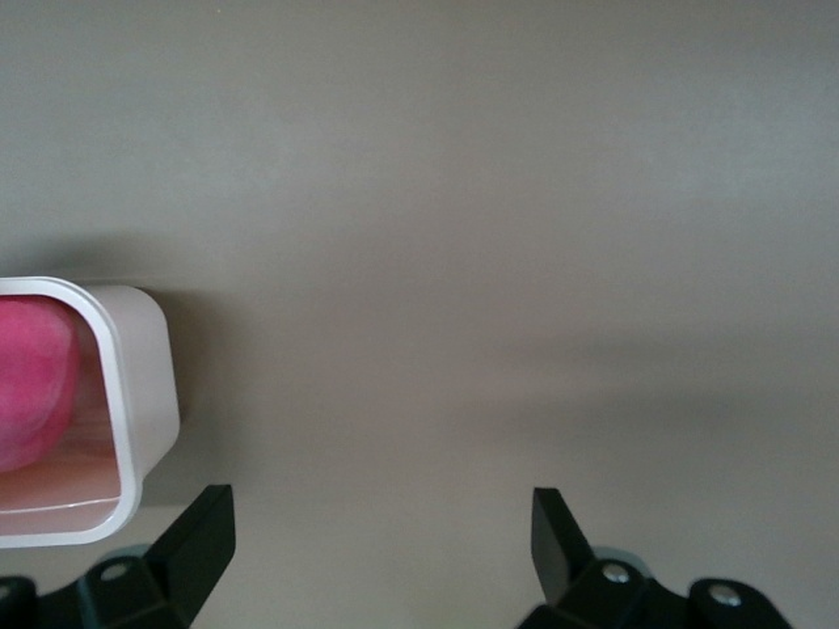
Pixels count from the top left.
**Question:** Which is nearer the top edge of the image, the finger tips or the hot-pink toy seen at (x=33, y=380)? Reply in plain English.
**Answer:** The hot-pink toy seen at (x=33, y=380) is nearer the top of the image than the finger tips.

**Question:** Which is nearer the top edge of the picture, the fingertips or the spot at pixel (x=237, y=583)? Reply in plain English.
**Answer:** The fingertips are nearer the top of the picture than the spot at pixel (x=237, y=583).

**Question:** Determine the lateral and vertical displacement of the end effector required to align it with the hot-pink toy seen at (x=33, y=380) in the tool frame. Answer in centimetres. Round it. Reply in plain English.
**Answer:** It's 33 centimetres left and 3 centimetres down in the gripper's frame.

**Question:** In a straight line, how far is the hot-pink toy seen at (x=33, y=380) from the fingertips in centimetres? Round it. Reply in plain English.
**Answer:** 43 centimetres in a straight line.

